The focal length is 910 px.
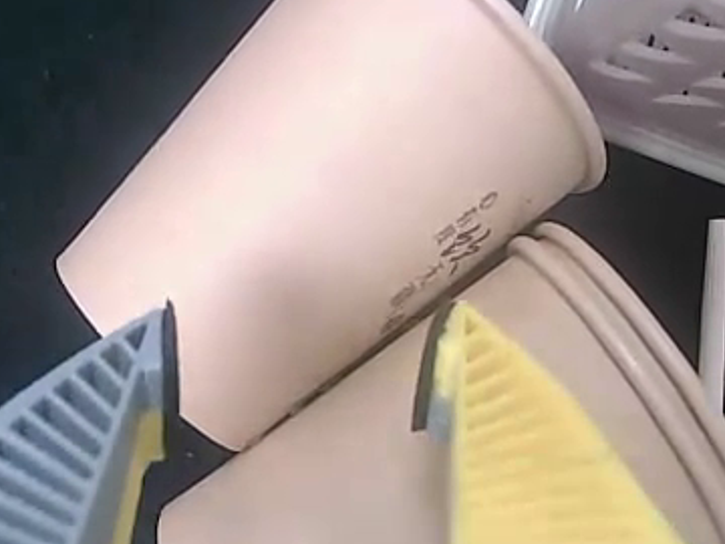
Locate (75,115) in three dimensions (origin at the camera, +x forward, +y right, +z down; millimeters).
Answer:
(208, -67, -37)

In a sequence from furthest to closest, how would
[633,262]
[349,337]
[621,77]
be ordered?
[633,262] → [621,77] → [349,337]

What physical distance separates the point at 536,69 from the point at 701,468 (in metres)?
0.07

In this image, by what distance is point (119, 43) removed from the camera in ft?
0.69

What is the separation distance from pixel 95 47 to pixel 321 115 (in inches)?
3.17

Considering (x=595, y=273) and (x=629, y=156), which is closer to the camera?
(x=595, y=273)

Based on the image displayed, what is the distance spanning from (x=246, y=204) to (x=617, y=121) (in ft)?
0.34

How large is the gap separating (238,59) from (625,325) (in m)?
0.09

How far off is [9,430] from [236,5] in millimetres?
144

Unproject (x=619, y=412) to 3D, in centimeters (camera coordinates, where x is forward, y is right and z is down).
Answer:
(14.6, 3.9, 2.1)

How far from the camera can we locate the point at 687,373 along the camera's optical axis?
0.14 metres

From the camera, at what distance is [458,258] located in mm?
169

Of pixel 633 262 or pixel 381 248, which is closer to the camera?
pixel 381 248

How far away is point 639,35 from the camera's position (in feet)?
0.59

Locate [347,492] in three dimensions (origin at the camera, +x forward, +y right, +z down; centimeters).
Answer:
(15.3, -0.3, 3.6)

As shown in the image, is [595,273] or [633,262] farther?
[633,262]

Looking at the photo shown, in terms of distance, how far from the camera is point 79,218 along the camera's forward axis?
208mm

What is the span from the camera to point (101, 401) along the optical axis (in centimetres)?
10.7

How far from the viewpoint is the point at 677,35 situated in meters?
0.17

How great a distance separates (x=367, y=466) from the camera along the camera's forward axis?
0.15m

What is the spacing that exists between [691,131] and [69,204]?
0.14 m

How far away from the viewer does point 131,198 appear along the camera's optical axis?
0.559ft

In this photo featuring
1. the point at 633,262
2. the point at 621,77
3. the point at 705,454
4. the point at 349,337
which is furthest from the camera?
the point at 633,262
